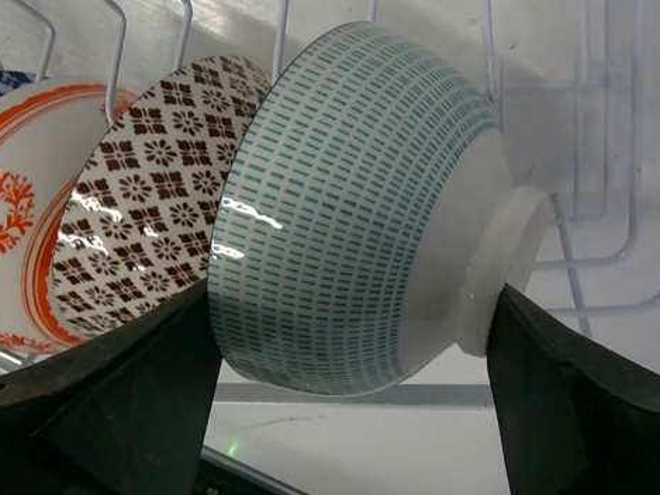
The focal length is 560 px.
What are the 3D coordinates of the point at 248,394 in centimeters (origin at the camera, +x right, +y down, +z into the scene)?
(-5.4, 9.7, 37.8)

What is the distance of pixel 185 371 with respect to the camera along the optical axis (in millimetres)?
120

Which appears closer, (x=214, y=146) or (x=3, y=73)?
(x=214, y=146)

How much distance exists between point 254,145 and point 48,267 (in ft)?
0.333

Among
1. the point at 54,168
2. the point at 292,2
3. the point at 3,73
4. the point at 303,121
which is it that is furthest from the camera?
the point at 292,2

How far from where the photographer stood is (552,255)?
269 mm

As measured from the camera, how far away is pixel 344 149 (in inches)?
4.65

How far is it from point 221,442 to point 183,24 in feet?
0.952

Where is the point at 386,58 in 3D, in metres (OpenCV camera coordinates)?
(0.013, -0.045, 0.129)

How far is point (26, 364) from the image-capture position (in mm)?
410

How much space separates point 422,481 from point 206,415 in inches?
11.44

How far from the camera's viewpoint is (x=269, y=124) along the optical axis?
0.120 meters

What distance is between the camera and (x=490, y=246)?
12.8 cm

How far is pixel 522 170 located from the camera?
251 mm

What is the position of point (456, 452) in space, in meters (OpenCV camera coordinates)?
(0.083, 0.133, 0.360)

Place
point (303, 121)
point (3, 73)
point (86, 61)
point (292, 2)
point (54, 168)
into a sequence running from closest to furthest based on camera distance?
1. point (303, 121)
2. point (54, 168)
3. point (3, 73)
4. point (292, 2)
5. point (86, 61)

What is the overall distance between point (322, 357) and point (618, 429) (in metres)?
0.074

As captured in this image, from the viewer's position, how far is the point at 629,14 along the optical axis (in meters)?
0.207

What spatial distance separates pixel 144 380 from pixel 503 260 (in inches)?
3.14

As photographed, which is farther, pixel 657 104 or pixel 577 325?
pixel 577 325

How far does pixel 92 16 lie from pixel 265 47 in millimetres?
87

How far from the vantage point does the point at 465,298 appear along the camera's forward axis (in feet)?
0.423

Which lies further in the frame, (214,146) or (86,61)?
(86,61)
